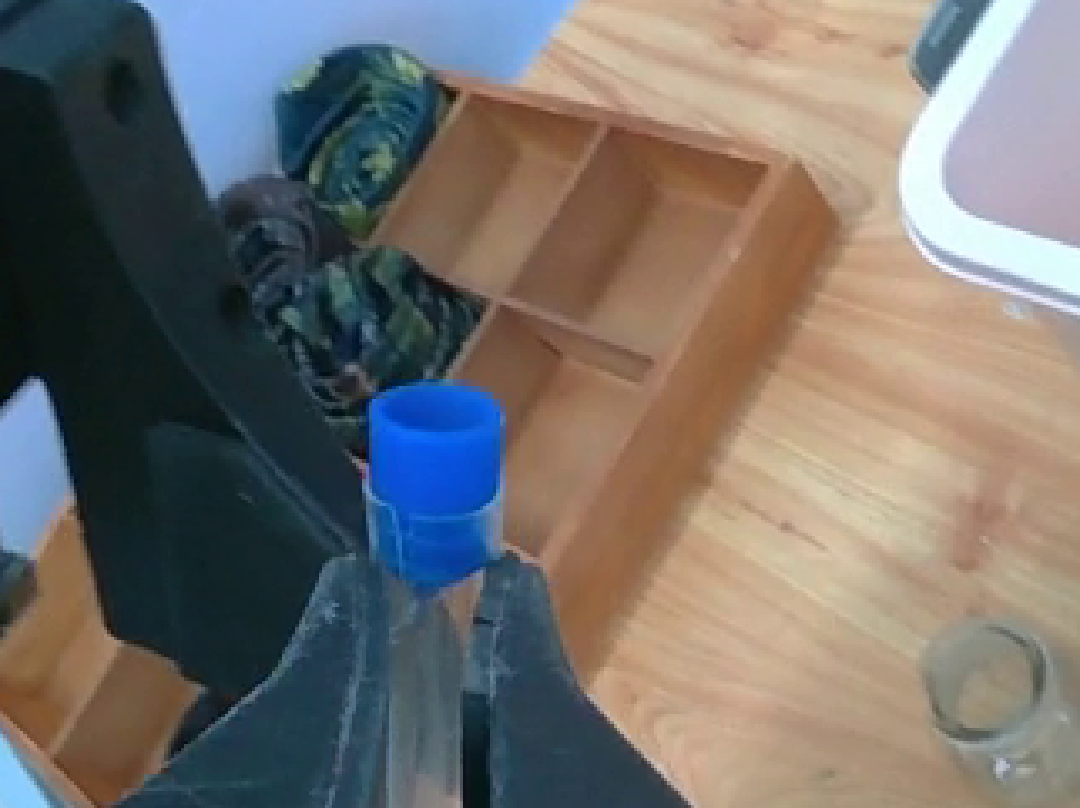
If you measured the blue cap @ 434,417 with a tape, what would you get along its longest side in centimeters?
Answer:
1.9 cm.
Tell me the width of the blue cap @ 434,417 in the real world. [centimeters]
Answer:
1.2 cm.
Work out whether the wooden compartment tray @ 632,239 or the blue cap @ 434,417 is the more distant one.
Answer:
The wooden compartment tray.
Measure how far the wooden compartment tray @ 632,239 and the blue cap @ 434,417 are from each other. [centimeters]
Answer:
47.3 cm.
